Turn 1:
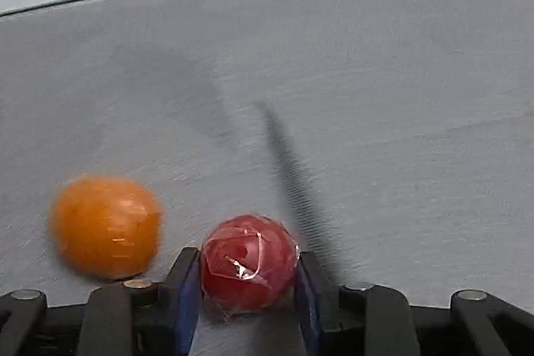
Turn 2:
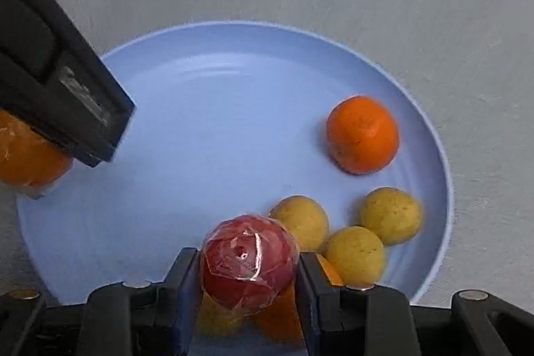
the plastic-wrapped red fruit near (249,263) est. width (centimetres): 3
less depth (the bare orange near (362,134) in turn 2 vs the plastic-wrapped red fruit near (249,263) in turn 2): plastic-wrapped red fruit
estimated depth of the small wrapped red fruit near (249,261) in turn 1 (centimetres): 13
